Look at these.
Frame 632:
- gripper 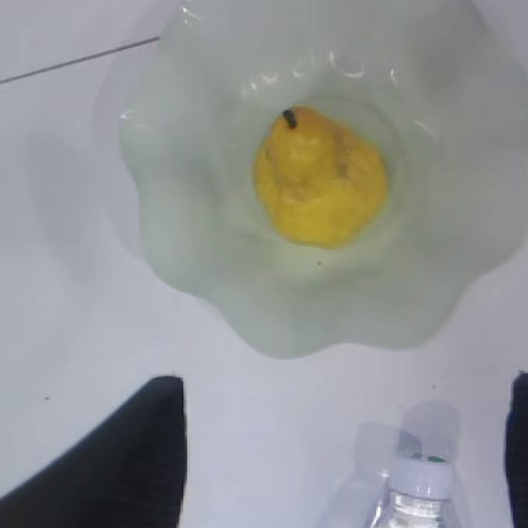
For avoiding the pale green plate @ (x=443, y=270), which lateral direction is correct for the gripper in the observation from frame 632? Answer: left
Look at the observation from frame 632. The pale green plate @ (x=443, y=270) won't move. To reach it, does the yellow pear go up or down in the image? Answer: down
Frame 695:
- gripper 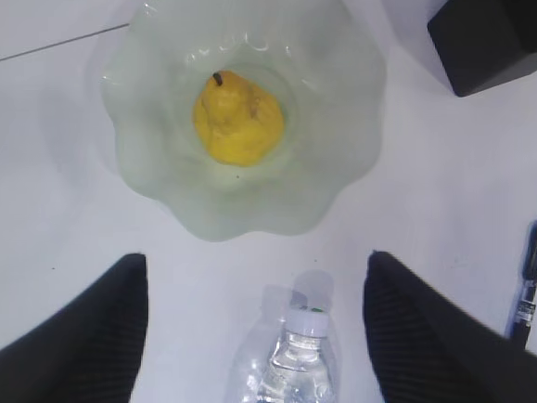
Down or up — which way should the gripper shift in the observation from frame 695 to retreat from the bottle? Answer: up
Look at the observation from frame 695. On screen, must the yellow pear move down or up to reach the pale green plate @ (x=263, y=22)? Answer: up
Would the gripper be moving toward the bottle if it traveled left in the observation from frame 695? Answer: no
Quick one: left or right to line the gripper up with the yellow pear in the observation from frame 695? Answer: left
